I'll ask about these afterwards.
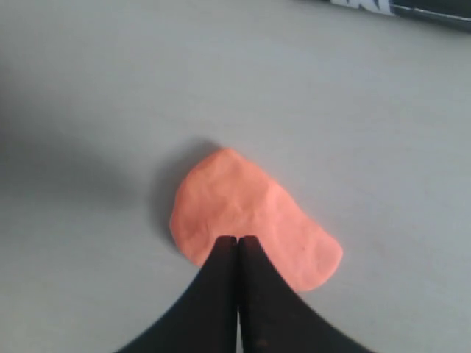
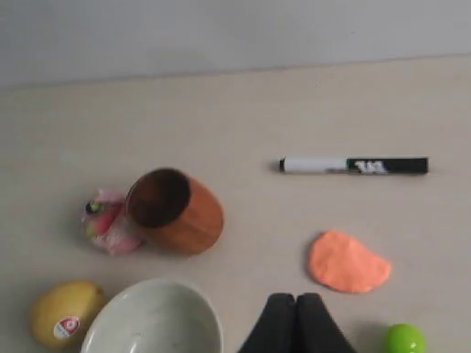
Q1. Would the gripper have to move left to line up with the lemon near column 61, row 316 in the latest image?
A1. yes

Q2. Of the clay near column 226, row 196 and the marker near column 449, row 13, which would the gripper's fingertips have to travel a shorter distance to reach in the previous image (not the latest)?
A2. clay

